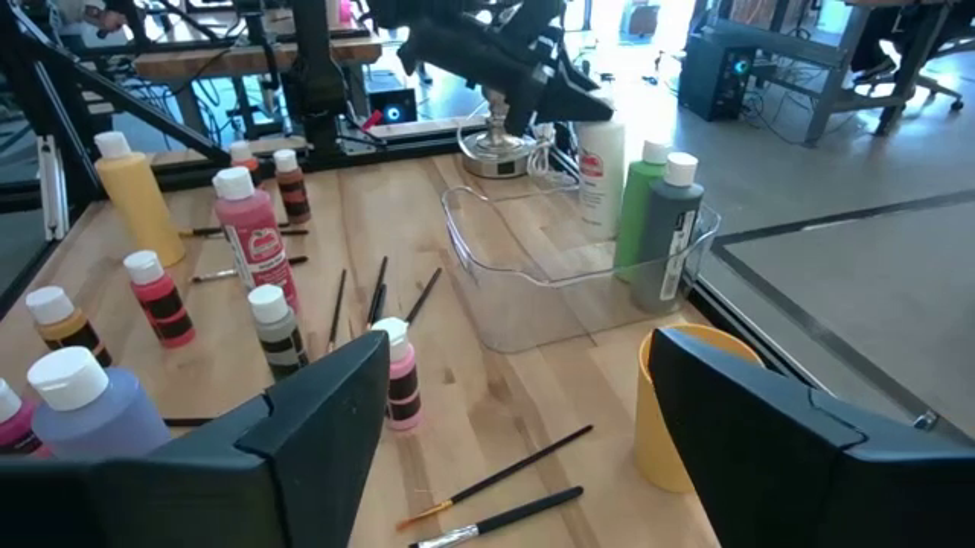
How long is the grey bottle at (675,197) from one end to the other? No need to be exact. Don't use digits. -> sixteen centimetres
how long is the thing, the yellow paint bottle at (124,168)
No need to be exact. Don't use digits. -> sixteen centimetres
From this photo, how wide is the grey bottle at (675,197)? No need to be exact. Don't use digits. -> four centimetres
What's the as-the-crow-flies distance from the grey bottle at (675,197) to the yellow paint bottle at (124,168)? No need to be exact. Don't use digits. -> fifty-eight centimetres
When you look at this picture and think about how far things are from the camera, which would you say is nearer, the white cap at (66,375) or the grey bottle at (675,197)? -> the white cap
